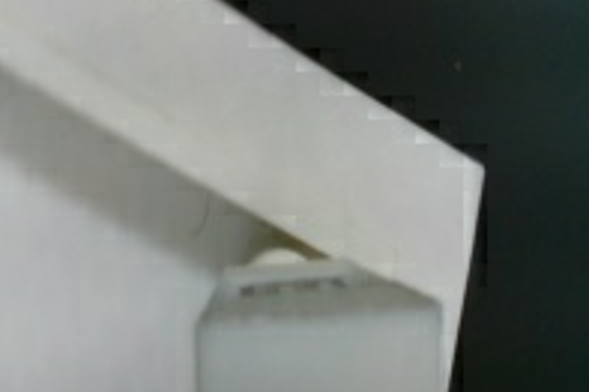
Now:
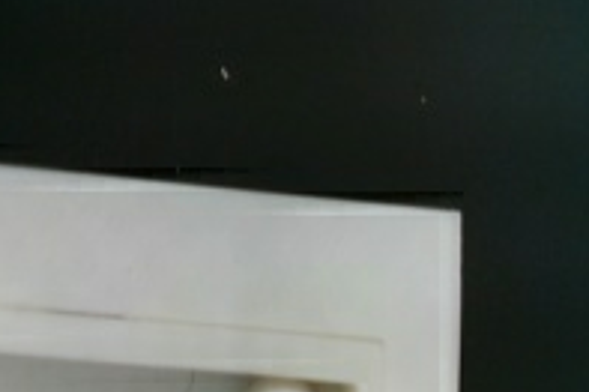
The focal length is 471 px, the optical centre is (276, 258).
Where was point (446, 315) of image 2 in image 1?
[457, 254]
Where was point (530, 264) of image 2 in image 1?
[530, 262]
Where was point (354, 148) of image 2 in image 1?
[387, 75]
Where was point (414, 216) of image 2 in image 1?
[441, 148]
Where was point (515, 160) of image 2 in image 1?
[531, 159]
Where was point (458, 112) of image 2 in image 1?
[487, 89]
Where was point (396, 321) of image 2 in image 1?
[410, 237]
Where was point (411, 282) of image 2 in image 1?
[429, 208]
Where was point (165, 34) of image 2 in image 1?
out of view
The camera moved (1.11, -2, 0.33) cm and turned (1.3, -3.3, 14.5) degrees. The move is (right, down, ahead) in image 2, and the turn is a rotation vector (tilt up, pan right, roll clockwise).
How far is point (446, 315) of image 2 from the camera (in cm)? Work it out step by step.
Match in image 1: (457, 254)
Lens distortion: small, but non-square pixels can throw off triangulation
Depth ≈ 12.6 cm
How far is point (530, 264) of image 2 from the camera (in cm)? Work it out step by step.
Match in image 1: (530, 262)
Lens distortion: small
With the camera's turn undone = (530, 262) rotated by (-1.3, 3.3, -14.5) degrees = (560, 204)
Disparity in y = 204 - 264 = -60 px
Pixels from centre = 204 - 258 = -54 px
Depth = (focal length * move down - pixels from centre * move ahead) / disparity = (471 * (-2) - (-54) * 0.33) / (-60) = (-942 - (-17.82)) / (-60) = -924.18 / (-60) = 15.4 cm
